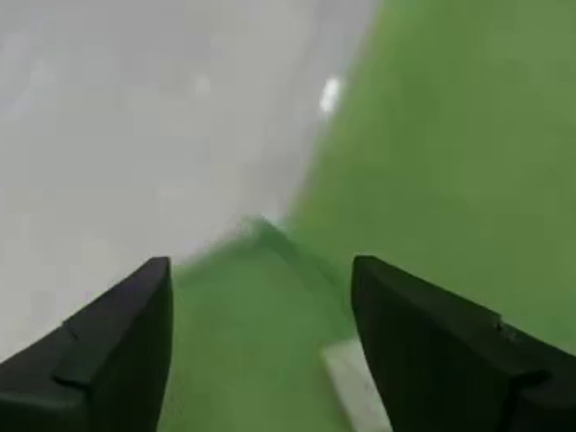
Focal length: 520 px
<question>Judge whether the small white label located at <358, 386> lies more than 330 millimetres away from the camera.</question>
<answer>No.</answer>
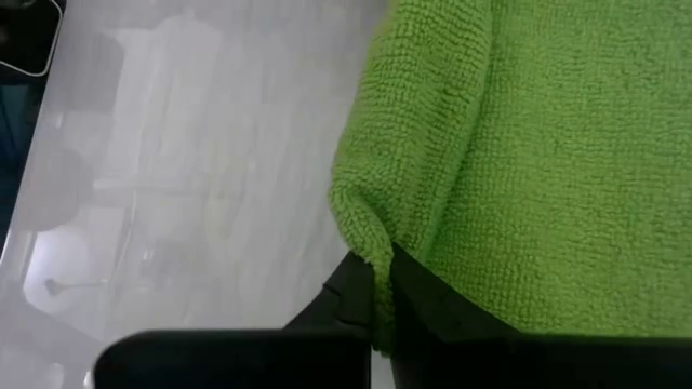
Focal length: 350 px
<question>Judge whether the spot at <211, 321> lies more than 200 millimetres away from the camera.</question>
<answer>No.</answer>
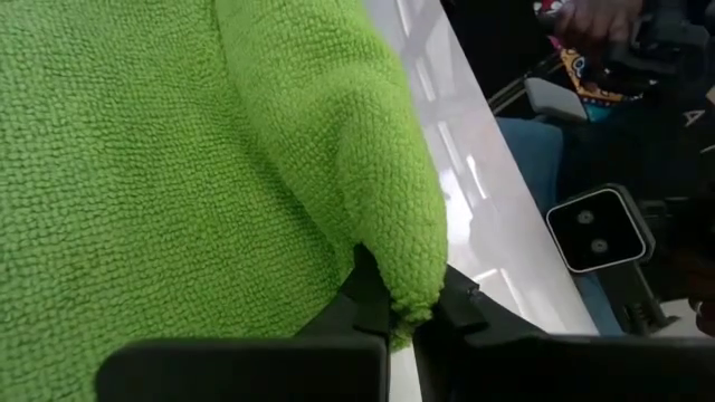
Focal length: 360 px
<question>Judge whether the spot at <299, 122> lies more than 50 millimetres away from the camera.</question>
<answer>Yes.</answer>
